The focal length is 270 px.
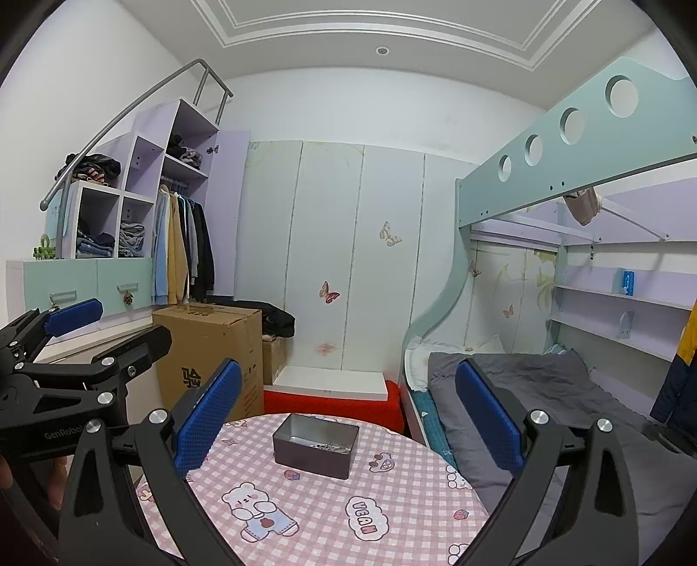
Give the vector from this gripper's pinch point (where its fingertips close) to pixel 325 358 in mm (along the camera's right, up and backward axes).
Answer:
(-144, -439, -1530)

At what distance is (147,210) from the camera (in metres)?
1.032

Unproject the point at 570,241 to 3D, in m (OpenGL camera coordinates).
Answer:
(1.578, 0.297, -1.417)

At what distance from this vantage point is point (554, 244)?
4.910ft

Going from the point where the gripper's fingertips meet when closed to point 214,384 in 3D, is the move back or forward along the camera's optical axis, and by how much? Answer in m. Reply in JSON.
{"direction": "back", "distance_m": 0.038}

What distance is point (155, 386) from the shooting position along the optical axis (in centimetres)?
95.6

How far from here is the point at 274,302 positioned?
5.383 feet

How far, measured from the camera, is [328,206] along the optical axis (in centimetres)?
158.9

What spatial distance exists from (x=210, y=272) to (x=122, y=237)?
622mm

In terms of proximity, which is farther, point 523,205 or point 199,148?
point 199,148

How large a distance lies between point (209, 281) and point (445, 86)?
6.961ft

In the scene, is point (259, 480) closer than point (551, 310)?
Yes

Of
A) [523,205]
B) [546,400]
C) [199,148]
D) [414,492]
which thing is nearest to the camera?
[414,492]

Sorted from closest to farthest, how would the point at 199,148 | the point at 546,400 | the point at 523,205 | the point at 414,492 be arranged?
the point at 414,492
the point at 523,205
the point at 546,400
the point at 199,148

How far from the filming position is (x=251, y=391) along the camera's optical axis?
1.085 metres

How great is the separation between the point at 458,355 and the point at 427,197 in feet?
3.148

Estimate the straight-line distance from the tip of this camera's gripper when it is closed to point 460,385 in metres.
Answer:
0.055

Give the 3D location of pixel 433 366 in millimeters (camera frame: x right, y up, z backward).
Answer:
(460, -448, -1350)

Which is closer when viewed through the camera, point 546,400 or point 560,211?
point 546,400

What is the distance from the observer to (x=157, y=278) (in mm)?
1058

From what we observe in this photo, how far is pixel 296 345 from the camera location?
165.7 centimetres

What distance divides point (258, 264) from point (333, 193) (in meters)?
0.639

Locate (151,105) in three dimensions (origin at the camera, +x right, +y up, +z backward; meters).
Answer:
(-1.210, 1.095, -1.045)

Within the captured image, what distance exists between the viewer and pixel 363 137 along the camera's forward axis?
5.122 ft

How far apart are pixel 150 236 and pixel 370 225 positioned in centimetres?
123.3

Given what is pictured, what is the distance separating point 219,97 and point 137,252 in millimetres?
1349

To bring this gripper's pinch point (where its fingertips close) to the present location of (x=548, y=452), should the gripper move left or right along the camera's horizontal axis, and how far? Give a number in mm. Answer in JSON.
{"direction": "right", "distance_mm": 56}
